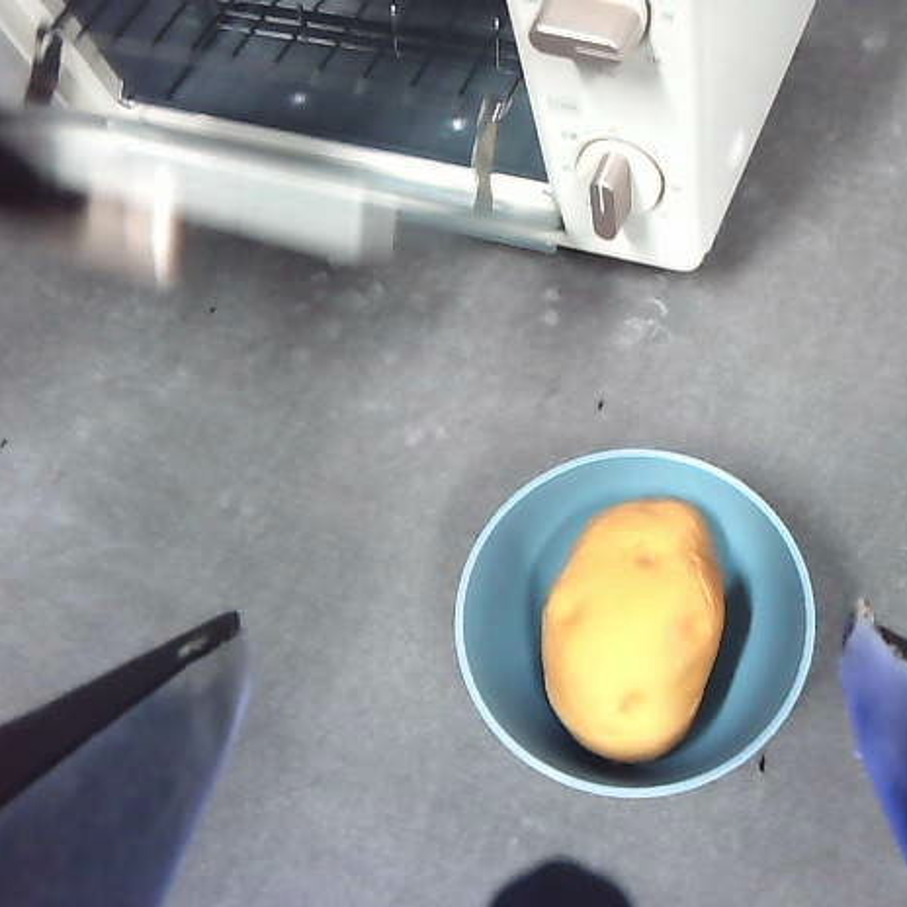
(1) From this vantage point, how far off is the blue bowl at <499, 647>?
a. 320 mm
b. 150 mm
c. 683 mm
d. 1457 mm
Solution: a.
(2) The potato at <636, 628> — how wide is it in reality?
a. 62 mm
b. 90 mm
Solution: a.
(3) how long is the potato at <636, 628>
a. 91 mm
b. 37 mm
c. 58 mm
d. 144 mm
Solution: a.
(4) Estimate the distance from the camera to the oven rack at <354, 38>.
a. 196 mm
b. 310 mm
c. 490 mm
d. 776 mm
Solution: c.
(5) Find the depth of the potato at <636, 628>.
a. 183 mm
b. 115 mm
c. 290 mm
d. 73 mm
Solution: c.
